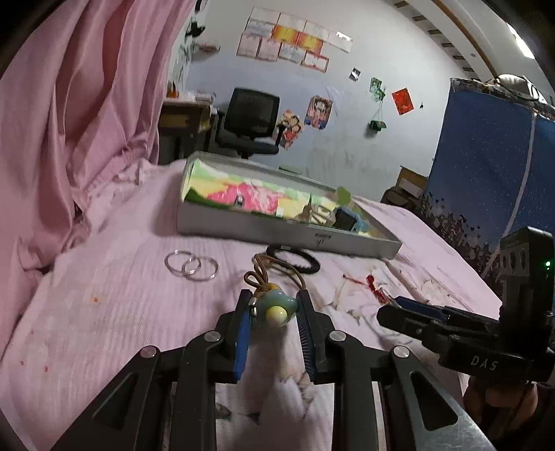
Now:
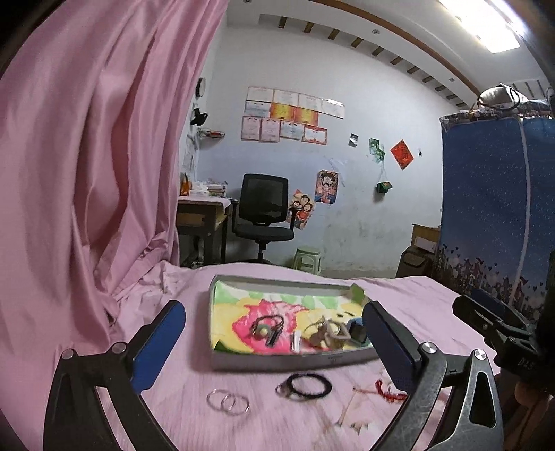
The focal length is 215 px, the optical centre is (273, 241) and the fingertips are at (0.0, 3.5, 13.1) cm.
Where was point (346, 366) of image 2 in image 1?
[333, 254]
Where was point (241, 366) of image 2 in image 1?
[213, 231]
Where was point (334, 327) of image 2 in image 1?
[319, 219]
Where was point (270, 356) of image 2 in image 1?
[249, 215]
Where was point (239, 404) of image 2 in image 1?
[205, 268]
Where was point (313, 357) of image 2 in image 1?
[299, 227]
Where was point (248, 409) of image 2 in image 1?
[216, 275]
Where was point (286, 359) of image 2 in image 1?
[267, 224]
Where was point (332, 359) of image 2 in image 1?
[319, 237]
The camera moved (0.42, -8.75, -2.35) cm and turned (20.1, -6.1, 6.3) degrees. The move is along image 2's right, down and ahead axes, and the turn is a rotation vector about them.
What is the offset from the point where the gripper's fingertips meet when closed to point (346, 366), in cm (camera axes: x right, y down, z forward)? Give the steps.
Match in image 1: (333, 254)
Lens distortion: too large to triangulate
Estimated depth ≈ 26.1 cm
Right of the camera ≈ 10.6 cm
Down from the camera ≈ 18.2 cm
From the fingertips = (right, down, depth) − fingertips = (10.6, 18.2, 26.1) − (0.0, 3.5, 13.1) = (10.6, 14.7, 13.0) cm
Between the fingers? no
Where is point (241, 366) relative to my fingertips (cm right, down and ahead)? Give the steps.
Match in image 1: (213, 231)
Lens distortion: too large to triangulate
Estimated depth ≈ 22.6 cm
Right of the camera ≈ -3.9 cm
Down from the camera ≈ 15.2 cm
From the fingertips = (right, down, depth) − fingertips = (-3.9, 15.2, 22.6) − (0.0, 3.5, 13.1) = (-3.9, 11.7, 9.5) cm
Between the fingers? no
